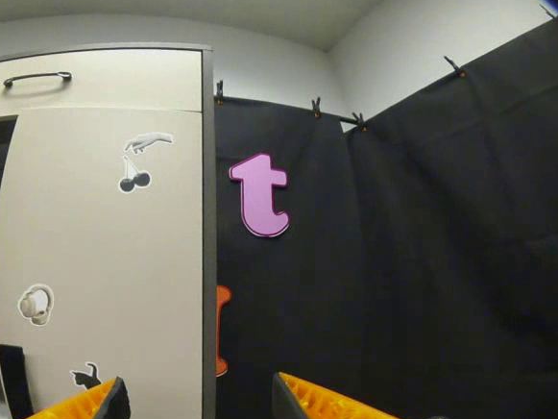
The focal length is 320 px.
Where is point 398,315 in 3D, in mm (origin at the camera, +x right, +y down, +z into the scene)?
(393, 351, 854)

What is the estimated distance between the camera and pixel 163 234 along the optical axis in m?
0.328

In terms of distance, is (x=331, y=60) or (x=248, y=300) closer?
(x=248, y=300)

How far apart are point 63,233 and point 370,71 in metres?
1.781

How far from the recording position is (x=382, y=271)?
948 mm

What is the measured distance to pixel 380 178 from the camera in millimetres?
1035

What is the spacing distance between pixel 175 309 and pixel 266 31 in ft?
6.923

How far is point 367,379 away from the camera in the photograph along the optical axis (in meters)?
0.850

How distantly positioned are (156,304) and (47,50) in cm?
50.9

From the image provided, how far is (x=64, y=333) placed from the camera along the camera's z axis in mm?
247

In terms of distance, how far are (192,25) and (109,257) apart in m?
1.917

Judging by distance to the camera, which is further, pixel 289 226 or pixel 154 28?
pixel 154 28

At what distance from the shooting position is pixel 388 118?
102.8cm

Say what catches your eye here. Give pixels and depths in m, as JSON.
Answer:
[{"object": "pale grey shoe cabinet", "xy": [96, 289], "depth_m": 0.278}]

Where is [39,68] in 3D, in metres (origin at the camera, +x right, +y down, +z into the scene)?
(-0.362, -0.286, 0.337)

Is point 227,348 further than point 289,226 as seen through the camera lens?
No

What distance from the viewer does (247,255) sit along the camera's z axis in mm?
822

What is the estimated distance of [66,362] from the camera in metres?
0.237
